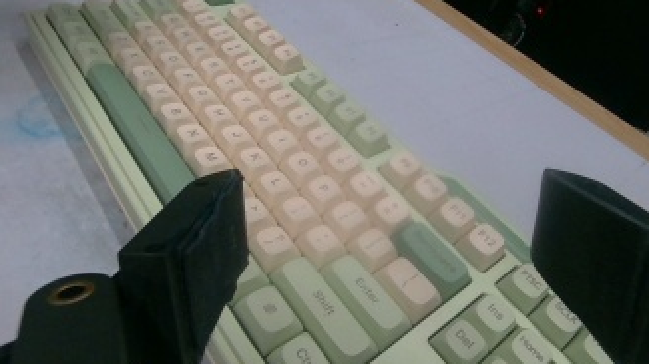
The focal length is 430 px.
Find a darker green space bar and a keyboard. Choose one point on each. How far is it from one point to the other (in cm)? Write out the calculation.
Darker green space bar: pixel (164, 168), depth ≈ 19.8 cm
Keyboard: pixel (395, 321), depth ≈ 16.9 cm
Gap across the image ≈ 12.0 cm
Depth gap = 19.8 - 16.9 = 2.9 cm
Total distance = √(gap across the image² + depth gap²) = √(12.0² + 2.9²) = 12.3 cm
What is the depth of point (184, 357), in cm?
7.1
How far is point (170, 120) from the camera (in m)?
0.219
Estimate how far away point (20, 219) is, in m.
0.192
